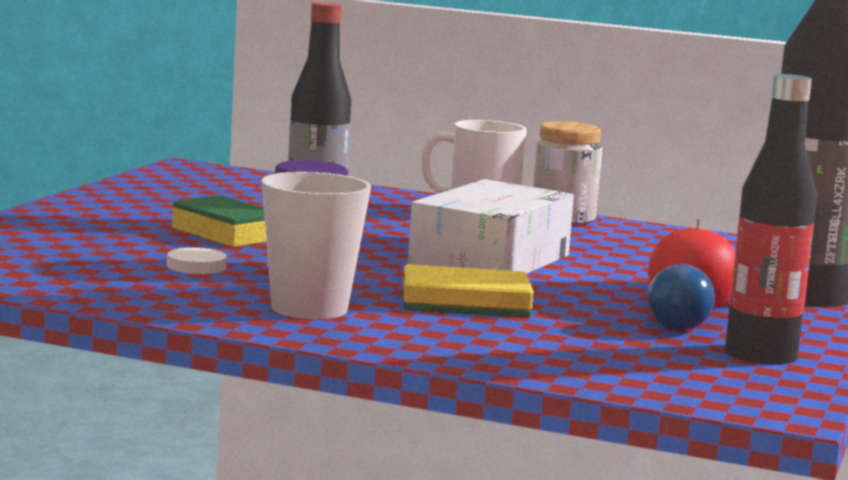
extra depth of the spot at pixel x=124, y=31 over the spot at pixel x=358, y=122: 2.50 m
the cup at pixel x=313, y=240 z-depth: 1.47 m
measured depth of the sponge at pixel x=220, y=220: 1.73 m
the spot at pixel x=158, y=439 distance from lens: 3.27 m
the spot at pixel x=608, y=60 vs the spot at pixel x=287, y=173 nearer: the spot at pixel x=287, y=173
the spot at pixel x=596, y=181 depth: 1.93 m
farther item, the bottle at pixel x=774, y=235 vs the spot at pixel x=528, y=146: the spot at pixel x=528, y=146
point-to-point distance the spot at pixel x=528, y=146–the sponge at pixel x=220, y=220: 0.59 m
